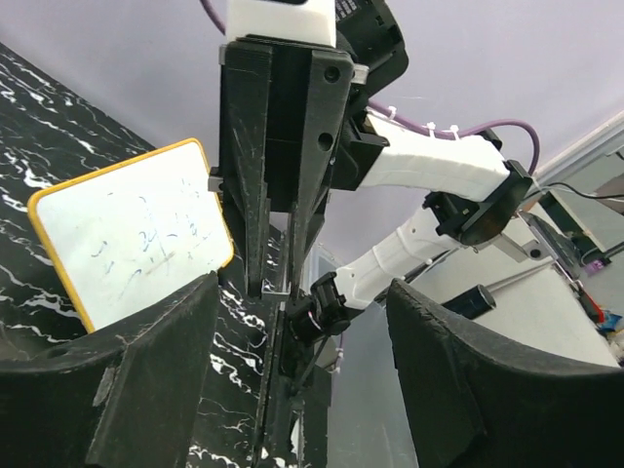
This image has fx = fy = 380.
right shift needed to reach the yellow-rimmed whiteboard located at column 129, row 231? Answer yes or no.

no

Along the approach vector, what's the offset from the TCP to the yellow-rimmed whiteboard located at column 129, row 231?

The yellow-rimmed whiteboard located at column 129, row 231: 21.6 centimetres.

